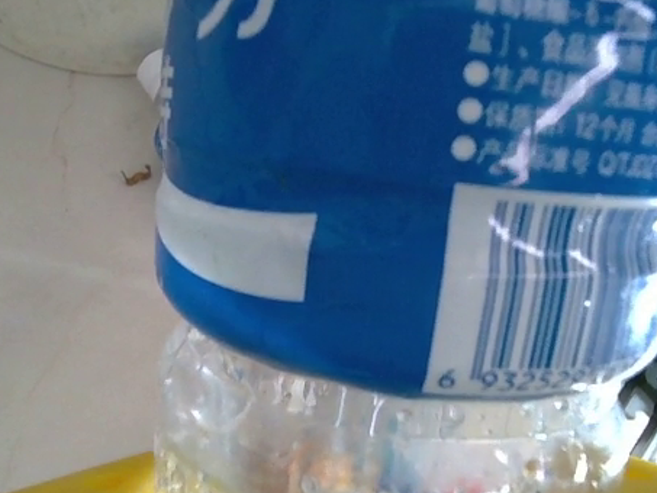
- How far apart are the bottle at x=438, y=208 and the spot at pixel x=538, y=286 in real space, point to point? Reply in plain English.
- As the crow flies, the bottle at x=438, y=208 to the spot at pixel x=538, y=286 is 1.4 centimetres.
- How far apart are the spot at pixel x=646, y=438 and the spot at pixel x=63, y=441 in real space, point to point? Reply in plain English.
- As the crow flies, the spot at pixel x=646, y=438 to the spot at pixel x=63, y=441 is 38.0 centimetres.
- How far apart are the spot at pixel x=60, y=39 and the spot at pixel x=83, y=258 in real space, point to point? Reply in plain English.
- As the crow flies, the spot at pixel x=60, y=39 to the spot at pixel x=83, y=258 is 12.7 centimetres.
- How far apart are the spot at pixel x=57, y=371 and the spot at pixel x=41, y=324 in real space, point to point? Reply in plain English.
- As the crow flies, the spot at pixel x=57, y=371 to the spot at pixel x=41, y=324 is 2.8 centimetres.
- Under 60 centimetres from the camera, the spot at pixel x=83, y=258? Reply YES or NO.
- YES.
- As seen in the photo, which lies farther from the camera: the spot at pixel x=646, y=438 or the bottle at x=438, y=208? Reply in plain English.
- Given the spot at pixel x=646, y=438 and the bottle at x=438, y=208, the farther one from the lens is the spot at pixel x=646, y=438.
- Quick one: depth of the spot at pixel x=63, y=441? Reply in plain English.
- The camera is separated from the spot at pixel x=63, y=441 by 29.3 centimetres.
- How far is the spot at pixel x=60, y=39 from where the picture was taken? Reply in plain English.
- Along the camera's viewing axis, the spot at pixel x=60, y=39 is 33.6 centimetres out.
